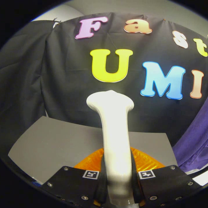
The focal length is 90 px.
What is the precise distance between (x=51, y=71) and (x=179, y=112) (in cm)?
123.2

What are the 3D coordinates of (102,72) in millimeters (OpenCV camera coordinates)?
(-14, -268, 682)

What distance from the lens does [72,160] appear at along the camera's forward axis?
21.6 centimetres

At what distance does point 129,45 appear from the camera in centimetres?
57.1

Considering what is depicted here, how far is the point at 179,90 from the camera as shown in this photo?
58.9cm

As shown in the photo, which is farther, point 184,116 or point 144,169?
point 184,116

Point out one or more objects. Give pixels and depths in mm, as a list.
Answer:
- white garment steamer (113, 135): 113 mm
- grey table (52, 144): 264 mm

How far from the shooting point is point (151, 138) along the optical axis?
28.6 centimetres

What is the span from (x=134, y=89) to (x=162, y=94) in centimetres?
24.2

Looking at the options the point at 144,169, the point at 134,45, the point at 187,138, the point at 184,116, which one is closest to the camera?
the point at 144,169

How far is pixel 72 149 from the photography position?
0.837ft

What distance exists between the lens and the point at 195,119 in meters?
0.200

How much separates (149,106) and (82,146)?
2.083 ft

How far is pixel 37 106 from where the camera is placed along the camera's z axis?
712 mm

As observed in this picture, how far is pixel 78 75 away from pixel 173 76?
29.48 inches

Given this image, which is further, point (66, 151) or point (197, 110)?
point (197, 110)

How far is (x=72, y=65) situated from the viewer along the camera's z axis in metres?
0.682

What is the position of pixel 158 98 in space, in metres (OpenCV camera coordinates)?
(0.429, -0.056, 0.667)
